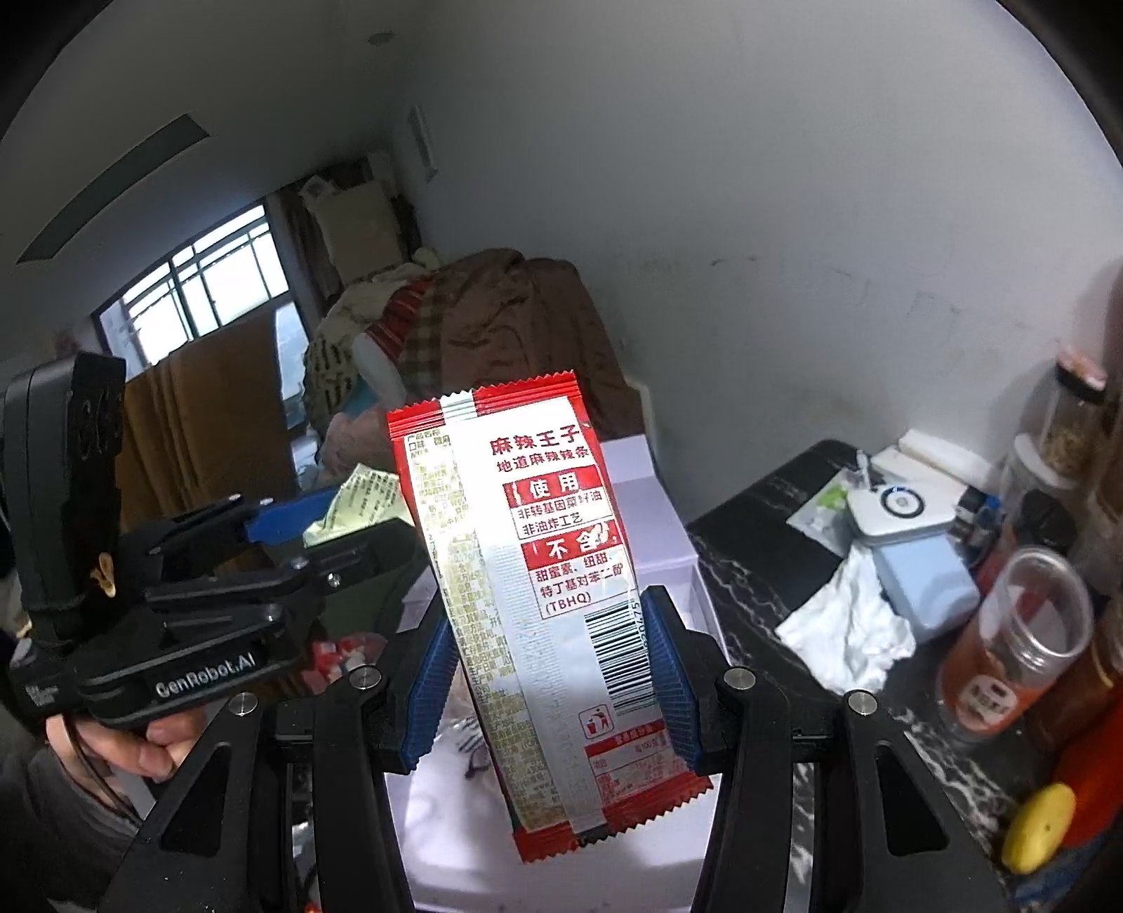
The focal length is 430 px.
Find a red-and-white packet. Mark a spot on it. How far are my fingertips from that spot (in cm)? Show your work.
Where the fingertips would meet: pixel (558, 599), depth ~ 12.9 cm
Red-and-white packet: pixel (504, 480), depth ~ 11.6 cm
Forward = object depth - fingertip depth = 11.6 - 12.9 = -1.3 cm
Right of the fingertips ~ -1.5 cm
Down from the fingertips ~ -3.7 cm
Total distance = sqrt(forward**2 + right**2 + down**2) = sqrt((-1.3)**2 + (-1.5)**2 + (-3.7)**2) = 4.2 cm
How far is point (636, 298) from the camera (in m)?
0.75
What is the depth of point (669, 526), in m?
0.34
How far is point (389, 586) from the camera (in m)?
1.07
